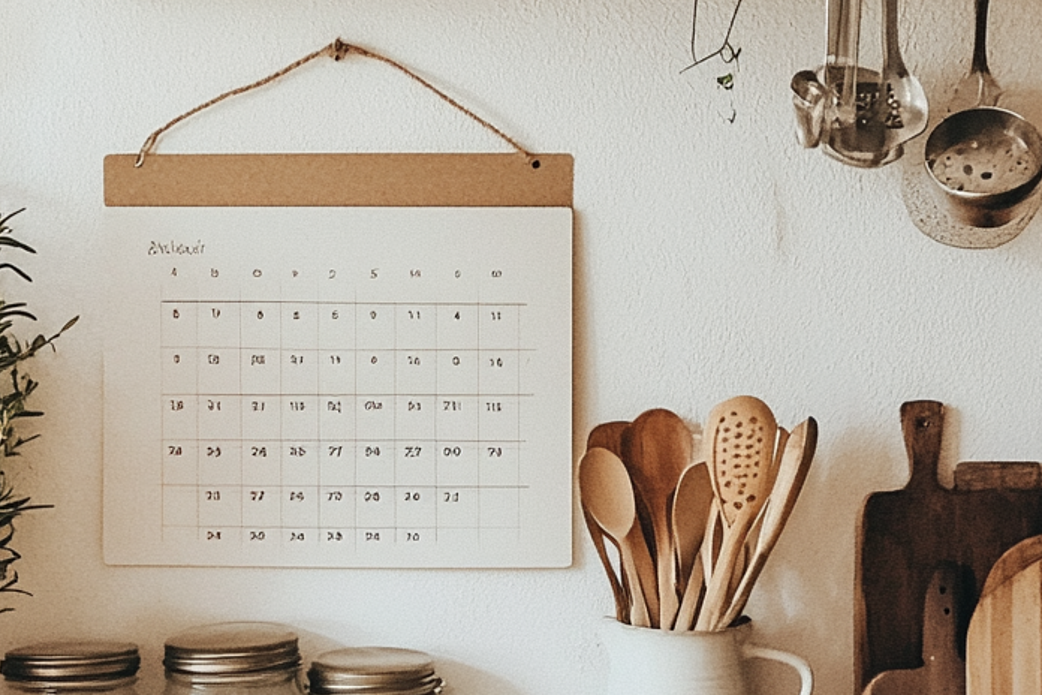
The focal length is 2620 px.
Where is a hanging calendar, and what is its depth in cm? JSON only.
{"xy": [339, 363], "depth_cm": 178.3}
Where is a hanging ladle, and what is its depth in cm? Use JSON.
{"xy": [978, 120], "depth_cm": 174.0}
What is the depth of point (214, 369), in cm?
178.4
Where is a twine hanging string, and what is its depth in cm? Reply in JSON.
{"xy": [337, 56], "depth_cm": 177.3}
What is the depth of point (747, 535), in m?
1.722
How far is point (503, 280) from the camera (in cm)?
177.9
